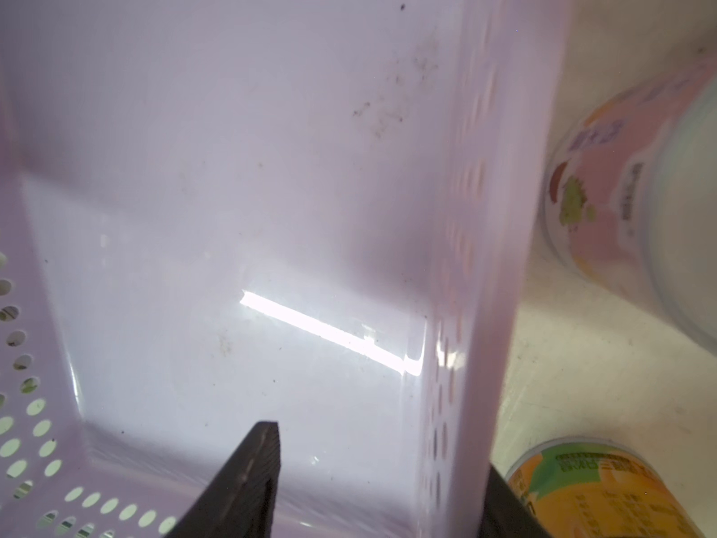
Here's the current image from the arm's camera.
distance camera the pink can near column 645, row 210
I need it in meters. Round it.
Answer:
About 0.07 m.
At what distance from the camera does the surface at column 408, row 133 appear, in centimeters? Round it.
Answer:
About 12 cm.
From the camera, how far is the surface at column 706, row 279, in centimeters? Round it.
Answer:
About 7 cm.
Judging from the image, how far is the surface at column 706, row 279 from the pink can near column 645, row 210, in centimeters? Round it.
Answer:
About 2 cm.
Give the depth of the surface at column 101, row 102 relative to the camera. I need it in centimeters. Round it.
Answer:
About 15 cm.
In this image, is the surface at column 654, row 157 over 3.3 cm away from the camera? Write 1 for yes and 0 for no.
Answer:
1
